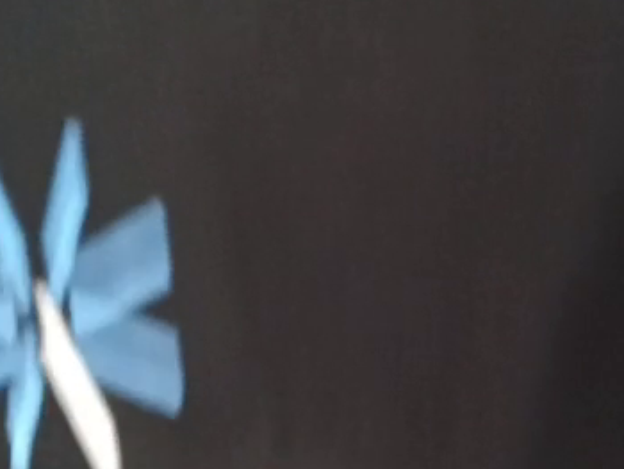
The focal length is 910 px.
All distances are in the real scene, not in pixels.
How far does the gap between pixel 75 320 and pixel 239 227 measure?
0.108ft

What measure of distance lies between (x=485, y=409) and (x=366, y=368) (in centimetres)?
2.1

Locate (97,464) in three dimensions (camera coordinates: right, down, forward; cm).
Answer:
(-3.8, 4.0, 15.5)

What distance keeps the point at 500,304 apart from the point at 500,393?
1.5 cm

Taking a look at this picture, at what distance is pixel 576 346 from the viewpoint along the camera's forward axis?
0.459 feet

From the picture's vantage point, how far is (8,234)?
0.511 feet

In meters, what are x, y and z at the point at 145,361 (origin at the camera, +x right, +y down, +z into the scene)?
(-0.028, 0.021, 0.152)

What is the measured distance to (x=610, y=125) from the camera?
5.39 inches

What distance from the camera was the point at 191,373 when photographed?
151 millimetres

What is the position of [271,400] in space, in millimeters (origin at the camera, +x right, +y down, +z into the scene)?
(-7, 27, 149)

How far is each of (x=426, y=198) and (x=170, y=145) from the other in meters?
0.04

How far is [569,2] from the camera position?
0.449 feet

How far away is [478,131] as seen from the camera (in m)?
0.14

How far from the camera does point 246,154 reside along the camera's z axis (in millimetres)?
148

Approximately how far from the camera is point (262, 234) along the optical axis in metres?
0.15

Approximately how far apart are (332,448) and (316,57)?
6.4 centimetres

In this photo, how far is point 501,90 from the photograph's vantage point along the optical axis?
140 millimetres

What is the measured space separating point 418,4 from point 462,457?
0.07 m
